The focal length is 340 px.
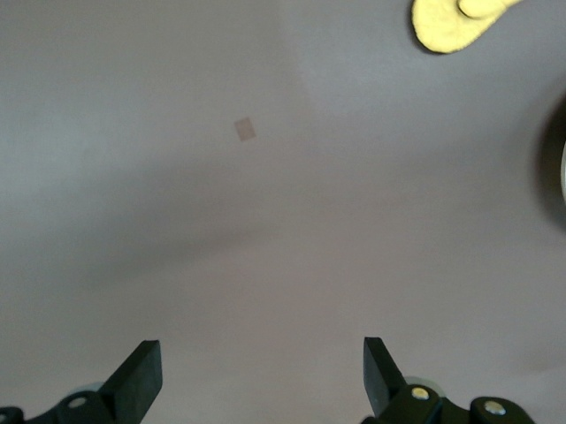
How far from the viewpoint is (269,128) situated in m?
0.496

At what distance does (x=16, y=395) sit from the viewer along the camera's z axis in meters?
0.611

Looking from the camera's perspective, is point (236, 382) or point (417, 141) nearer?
point (417, 141)

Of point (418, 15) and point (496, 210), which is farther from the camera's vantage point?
point (496, 210)

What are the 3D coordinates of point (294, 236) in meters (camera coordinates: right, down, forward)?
(0.013, 0.033, 0.548)

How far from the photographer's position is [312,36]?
0.463 meters

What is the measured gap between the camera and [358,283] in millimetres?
580

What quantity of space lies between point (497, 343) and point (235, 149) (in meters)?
0.589

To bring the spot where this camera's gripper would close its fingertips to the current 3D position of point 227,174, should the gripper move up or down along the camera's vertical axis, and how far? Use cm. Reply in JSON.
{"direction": "up", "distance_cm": 12.4}

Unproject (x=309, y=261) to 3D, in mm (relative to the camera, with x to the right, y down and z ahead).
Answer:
(38, 76, 563)

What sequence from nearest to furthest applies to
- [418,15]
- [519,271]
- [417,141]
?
[418,15] → [417,141] → [519,271]

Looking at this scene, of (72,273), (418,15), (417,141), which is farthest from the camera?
(72,273)

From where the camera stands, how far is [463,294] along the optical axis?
0.597 metres

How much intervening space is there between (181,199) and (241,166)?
0.105 metres

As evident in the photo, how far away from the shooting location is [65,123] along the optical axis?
1.574 ft

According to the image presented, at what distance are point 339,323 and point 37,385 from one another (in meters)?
0.549

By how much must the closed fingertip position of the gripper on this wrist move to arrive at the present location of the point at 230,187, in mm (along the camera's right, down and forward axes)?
(-74, -105, 355)

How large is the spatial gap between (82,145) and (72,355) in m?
0.371

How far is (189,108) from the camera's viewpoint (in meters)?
0.482

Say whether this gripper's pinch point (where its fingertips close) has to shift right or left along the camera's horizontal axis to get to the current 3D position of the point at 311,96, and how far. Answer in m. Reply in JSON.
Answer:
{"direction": "right", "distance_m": 0.047}

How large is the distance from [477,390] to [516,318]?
0.169 meters

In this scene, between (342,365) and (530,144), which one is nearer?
(530,144)

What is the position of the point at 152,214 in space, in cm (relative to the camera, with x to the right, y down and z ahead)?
(-20.5, -0.2, 52.6)

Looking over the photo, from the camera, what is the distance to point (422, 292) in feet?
1.942

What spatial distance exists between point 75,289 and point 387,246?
51.6 centimetres

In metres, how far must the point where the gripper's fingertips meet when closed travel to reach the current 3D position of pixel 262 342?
0.472

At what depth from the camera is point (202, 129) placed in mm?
492
